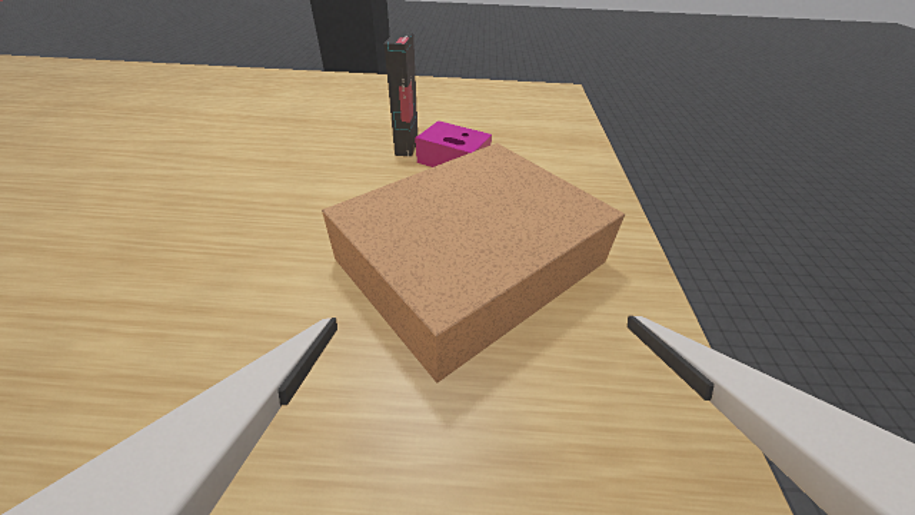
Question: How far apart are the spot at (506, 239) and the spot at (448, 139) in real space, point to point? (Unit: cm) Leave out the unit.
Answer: 20.0

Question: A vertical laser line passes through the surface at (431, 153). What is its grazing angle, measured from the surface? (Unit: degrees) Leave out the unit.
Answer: 0

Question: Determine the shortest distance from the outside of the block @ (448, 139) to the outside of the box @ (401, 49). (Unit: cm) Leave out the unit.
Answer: 1.1

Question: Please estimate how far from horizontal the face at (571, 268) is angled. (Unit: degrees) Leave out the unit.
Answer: 90

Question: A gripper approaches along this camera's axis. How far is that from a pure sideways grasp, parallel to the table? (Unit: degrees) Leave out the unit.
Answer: 44

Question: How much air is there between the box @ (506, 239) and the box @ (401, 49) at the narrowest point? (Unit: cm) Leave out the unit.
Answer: 10.4

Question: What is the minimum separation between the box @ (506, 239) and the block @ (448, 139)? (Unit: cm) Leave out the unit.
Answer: 2.7

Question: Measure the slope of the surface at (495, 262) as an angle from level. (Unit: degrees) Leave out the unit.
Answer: 0

